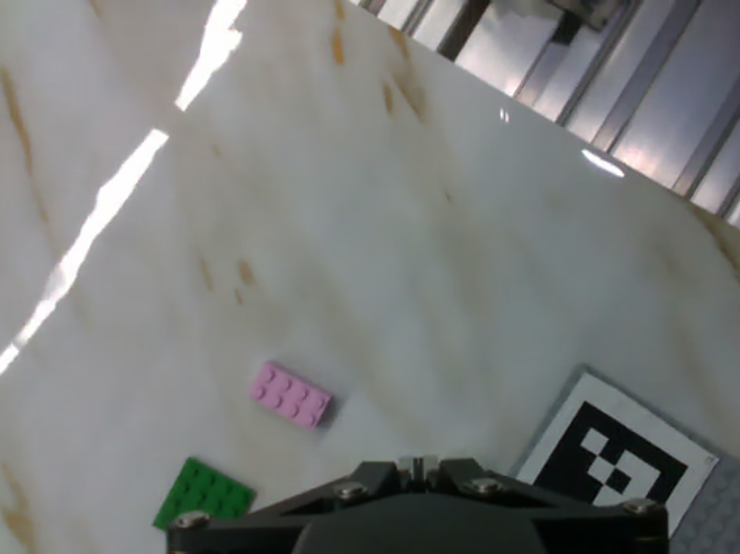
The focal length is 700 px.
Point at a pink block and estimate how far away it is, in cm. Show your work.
Position in the image: (293, 396)
Opposite edges: (257, 377), (322, 414)
Size in pixels = √((322 − 257)² + (414 − 377)²) = 75 px
True size ≈ 3.1 cm
Distance from the camera = focal length × true size / size in pixels = 700 × 3.1 / 75 = 28.9 cm
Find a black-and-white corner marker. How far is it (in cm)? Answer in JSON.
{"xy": [615, 454], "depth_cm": 29.6}
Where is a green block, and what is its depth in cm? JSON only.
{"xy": [205, 493], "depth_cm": 29.9}
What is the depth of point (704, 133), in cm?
30.8
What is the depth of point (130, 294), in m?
0.308
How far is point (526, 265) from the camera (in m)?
0.304
